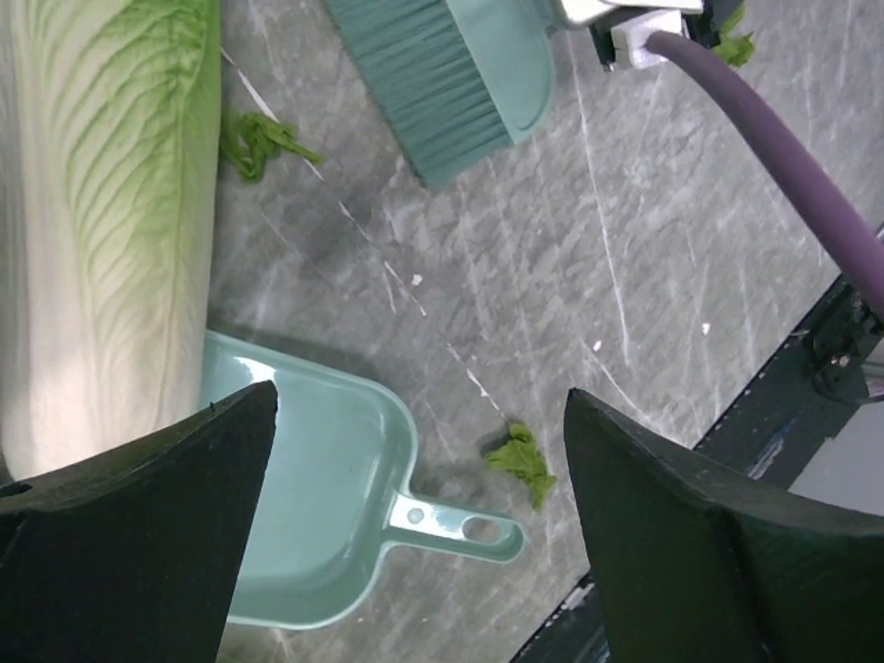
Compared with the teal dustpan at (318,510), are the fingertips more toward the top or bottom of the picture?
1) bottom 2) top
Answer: 2
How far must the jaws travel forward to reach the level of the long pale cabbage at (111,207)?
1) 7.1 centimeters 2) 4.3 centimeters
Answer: 1
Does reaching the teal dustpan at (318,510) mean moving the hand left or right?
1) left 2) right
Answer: 1
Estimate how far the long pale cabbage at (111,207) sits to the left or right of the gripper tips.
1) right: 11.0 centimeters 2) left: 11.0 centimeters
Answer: 2
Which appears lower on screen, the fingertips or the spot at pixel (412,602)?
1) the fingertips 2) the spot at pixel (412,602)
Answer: 2
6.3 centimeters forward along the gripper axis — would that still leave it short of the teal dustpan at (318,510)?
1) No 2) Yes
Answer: 1
